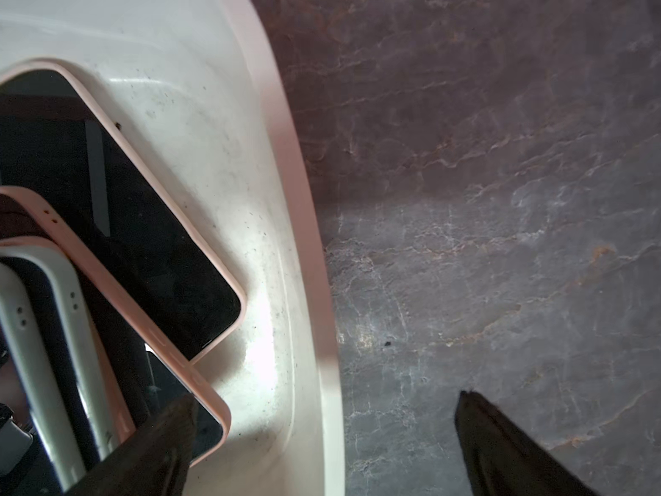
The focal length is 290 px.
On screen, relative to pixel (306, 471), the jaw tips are higher.
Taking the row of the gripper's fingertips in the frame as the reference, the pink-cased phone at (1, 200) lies above it.
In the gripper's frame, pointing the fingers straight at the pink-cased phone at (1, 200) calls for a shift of 13 cm to the left and 5 cm up.
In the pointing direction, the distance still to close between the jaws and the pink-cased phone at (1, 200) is 5 cm.
